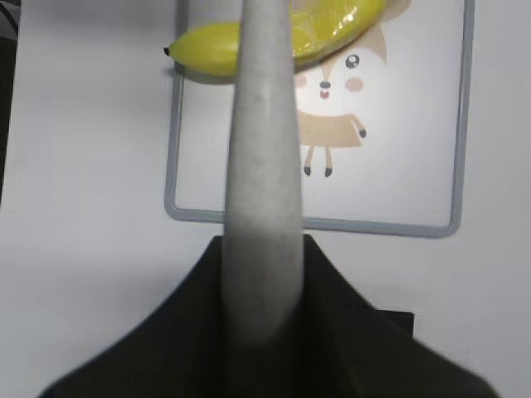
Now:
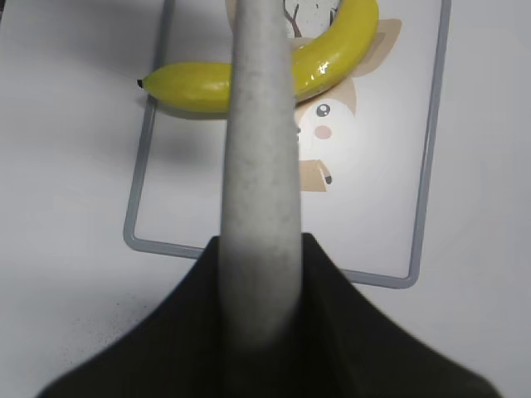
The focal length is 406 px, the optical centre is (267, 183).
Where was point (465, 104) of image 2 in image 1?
[501, 41]
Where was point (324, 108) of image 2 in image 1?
[354, 59]
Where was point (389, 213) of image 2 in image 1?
[427, 162]
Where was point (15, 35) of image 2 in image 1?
[37, 14]
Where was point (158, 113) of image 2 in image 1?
[186, 80]
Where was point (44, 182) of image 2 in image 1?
[83, 158]
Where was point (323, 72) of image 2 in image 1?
[350, 19]
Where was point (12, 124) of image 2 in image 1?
[46, 105]
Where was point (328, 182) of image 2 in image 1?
[363, 136]
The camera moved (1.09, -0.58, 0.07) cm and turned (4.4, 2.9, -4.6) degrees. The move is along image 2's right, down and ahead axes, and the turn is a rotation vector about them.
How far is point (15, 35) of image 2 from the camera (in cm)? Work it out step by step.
In image 1: (37, 14)
Lens distortion: small
Corrected for the turn = (37, 14) rotated by (-4.4, -2.9, 4.6) degrees = (30, 27)
Shift in x = 30 - 15 = 15 px
Pixels from centre = 30 - 267 = -237 px
Depth = (focal length × move right - pixels from centre × move ahead) / shift = (406 × 1.09 - (-237) × 0.07) / 15 = (442.54 - (-16.59)) / 15 = 459.13 / 15 = 30.6 cm
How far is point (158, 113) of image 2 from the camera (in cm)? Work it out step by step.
In image 1: (186, 80)
Lens distortion: small
Corrected for the turn = (186, 80) rotated by (-4.4, -2.9, 4.6) degrees = (173, 105)
Shift in x = 173 - 158 = 15 px
Pixels from centre = 173 - 267 = -94 px
Depth = (focal length × move right - pixels from centre × move ahead) / shift = (406 × 1.09 - (-94) × 0.07) / 15 = (442.54 - (-6.58)) / 15 = 449.12 / 15 = 29.9 cm
